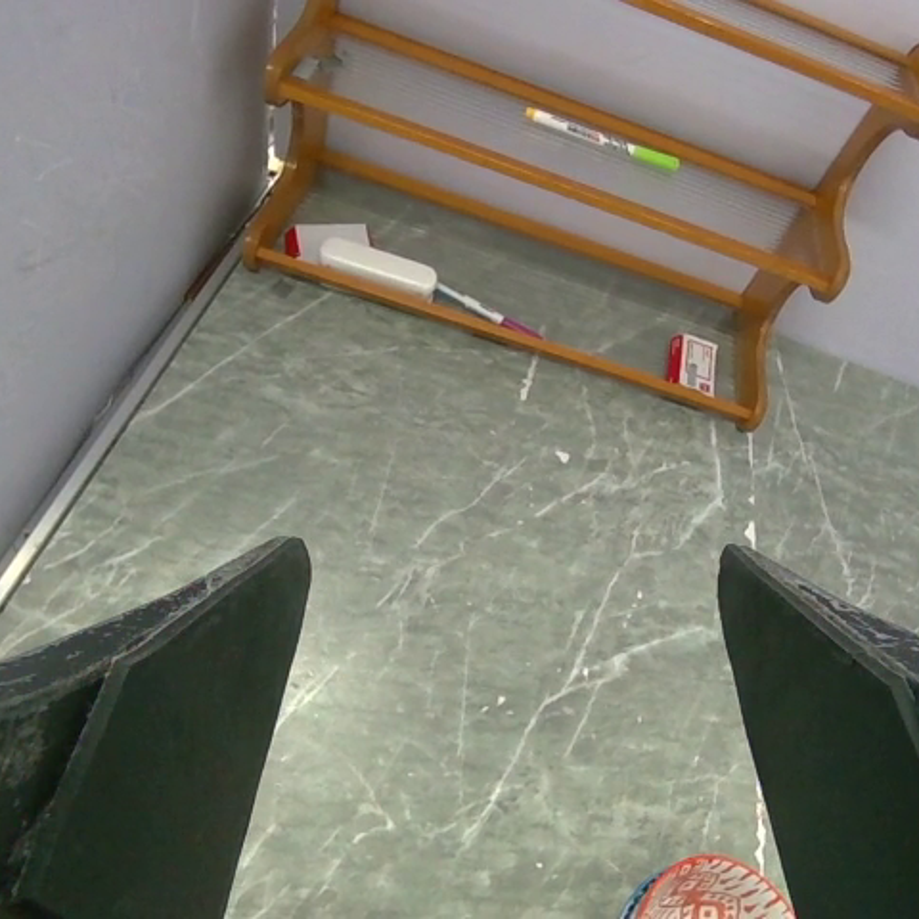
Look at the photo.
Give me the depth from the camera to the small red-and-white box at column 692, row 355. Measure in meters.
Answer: 0.732 m
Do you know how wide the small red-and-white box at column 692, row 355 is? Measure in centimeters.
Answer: 4.5 cm
